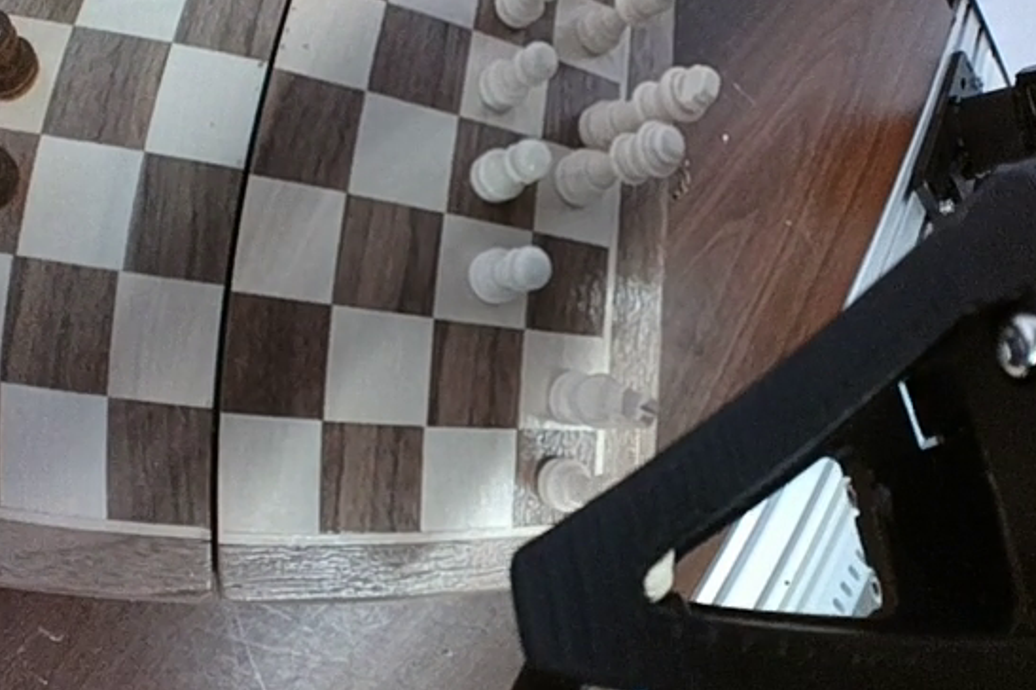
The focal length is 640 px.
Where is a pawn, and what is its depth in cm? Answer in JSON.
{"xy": [504, 273], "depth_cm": 18.2}
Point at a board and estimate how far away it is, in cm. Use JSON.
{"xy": [387, 429], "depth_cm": 16.4}
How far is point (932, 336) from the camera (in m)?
0.062
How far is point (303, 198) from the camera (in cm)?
15.4
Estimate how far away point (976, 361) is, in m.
0.063
